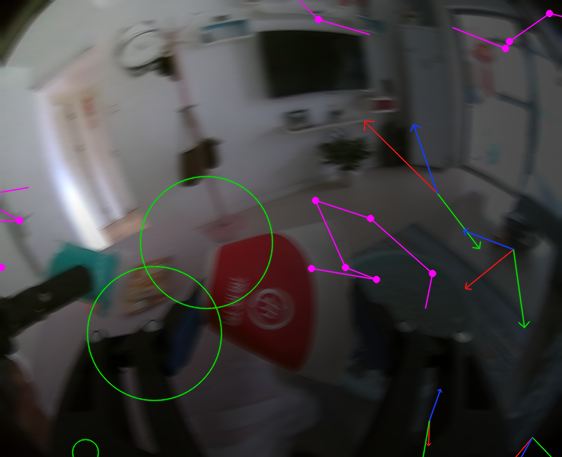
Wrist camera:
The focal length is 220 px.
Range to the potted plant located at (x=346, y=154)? 1.73m.
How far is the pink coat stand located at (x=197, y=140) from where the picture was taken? 1.29m.
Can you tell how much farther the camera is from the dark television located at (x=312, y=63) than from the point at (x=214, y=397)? 1.26m.
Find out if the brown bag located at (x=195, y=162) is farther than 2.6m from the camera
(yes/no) No.
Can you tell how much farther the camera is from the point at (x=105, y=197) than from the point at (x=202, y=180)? 0.68m.
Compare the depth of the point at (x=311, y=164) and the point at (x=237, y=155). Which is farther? The point at (x=311, y=164).
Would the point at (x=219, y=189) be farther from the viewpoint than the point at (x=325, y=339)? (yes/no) Yes.
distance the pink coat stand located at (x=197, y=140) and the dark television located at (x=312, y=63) 1.14m.
